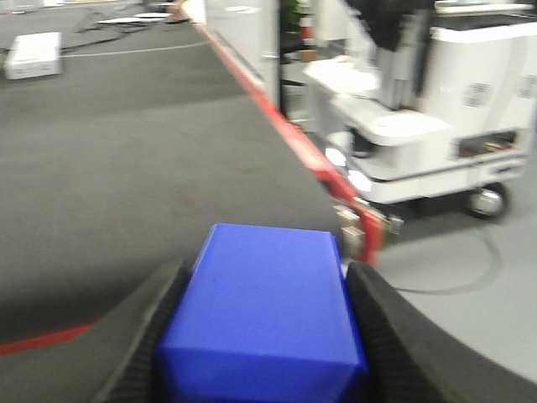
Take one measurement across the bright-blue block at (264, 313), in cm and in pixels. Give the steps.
True span ≈ 4.0 cm
Opposite edges: (174, 313), (350, 313)
Span in the image = 350 − 174 = 176 px
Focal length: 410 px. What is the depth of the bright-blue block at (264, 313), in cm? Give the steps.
Distance from the camera = focal length × true span ÷ span in the image = 410 × 4.0 ÷ 176 = 9.3 cm
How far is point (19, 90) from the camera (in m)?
1.183
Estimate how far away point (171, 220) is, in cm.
58.2
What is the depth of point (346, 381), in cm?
8.1
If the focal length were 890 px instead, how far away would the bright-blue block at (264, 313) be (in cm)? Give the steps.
Distance from the camera = focal length × true span ÷ span in the image = 890 × 4.0 ÷ 176 = 20.2 cm
